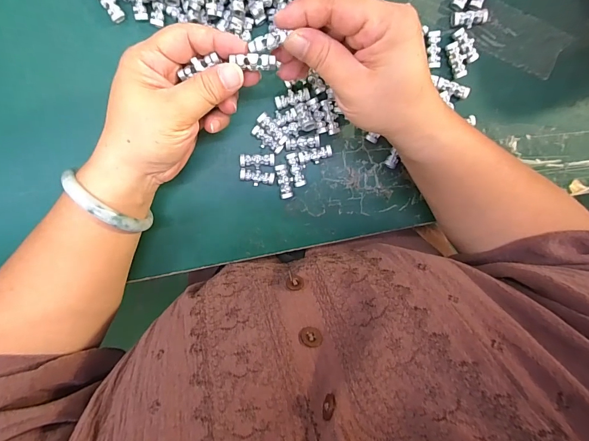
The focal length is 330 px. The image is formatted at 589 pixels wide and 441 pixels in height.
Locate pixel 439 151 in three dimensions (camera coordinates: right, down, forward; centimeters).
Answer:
(10.1, -4.8, 23.5)

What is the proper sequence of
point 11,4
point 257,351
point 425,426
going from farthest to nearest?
1. point 11,4
2. point 257,351
3. point 425,426

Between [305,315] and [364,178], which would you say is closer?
[305,315]

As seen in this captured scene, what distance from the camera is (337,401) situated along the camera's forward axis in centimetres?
17.3

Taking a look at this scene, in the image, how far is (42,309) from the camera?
22.5cm

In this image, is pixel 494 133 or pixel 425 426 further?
pixel 494 133

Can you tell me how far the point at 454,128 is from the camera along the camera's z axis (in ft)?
0.761

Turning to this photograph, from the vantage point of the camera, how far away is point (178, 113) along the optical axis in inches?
7.99

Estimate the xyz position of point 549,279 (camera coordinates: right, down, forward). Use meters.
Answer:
(0.161, 0.038, 0.216)

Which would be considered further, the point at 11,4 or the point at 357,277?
the point at 11,4

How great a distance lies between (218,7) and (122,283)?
23.9 cm

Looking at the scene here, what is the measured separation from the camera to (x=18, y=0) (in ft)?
0.840

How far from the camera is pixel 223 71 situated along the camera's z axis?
0.210m

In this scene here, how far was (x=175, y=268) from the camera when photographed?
0.967 ft

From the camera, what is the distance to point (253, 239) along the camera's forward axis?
0.303 m

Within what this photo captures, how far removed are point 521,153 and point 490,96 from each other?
63mm

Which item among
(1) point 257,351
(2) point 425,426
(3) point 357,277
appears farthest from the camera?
(3) point 357,277

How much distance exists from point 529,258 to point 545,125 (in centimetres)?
14.8

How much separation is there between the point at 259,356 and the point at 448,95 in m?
0.269

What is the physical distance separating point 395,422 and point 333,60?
206 millimetres

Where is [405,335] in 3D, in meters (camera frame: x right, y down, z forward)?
(0.063, 0.066, 0.193)

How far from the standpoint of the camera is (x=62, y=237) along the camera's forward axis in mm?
221

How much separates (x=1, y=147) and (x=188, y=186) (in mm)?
153
